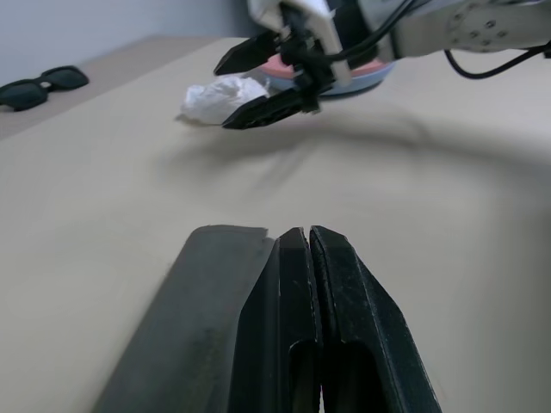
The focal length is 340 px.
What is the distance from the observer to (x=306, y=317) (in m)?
0.062

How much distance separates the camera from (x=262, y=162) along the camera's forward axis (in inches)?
11.93

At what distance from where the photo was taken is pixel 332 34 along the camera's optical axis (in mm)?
253

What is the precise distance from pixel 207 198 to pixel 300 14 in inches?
6.03

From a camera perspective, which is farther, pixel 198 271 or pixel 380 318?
pixel 198 271

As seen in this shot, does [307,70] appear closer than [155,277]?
No

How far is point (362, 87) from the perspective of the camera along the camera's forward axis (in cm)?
40.1

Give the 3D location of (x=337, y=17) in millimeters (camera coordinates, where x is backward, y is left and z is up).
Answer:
(-272, -51, 153)

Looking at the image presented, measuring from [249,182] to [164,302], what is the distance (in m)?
0.126

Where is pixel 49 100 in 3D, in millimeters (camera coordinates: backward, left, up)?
(-504, 337, 161)

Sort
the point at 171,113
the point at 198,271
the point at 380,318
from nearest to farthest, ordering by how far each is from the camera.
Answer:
the point at 380,318
the point at 198,271
the point at 171,113

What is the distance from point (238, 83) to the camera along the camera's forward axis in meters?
0.373

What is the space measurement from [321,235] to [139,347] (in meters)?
0.131

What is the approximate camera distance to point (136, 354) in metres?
0.165

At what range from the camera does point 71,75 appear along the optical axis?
1.762ft

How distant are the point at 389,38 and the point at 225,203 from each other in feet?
0.624

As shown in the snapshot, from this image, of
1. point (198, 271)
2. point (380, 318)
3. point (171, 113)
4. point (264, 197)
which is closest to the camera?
point (380, 318)

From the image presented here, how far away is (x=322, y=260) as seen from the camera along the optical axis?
0.074 meters

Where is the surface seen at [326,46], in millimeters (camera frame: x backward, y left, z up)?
(-259, -39, 124)

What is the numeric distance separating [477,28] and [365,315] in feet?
0.918

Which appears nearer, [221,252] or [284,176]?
[221,252]

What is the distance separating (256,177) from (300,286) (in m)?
0.222

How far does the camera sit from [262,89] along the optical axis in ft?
1.292
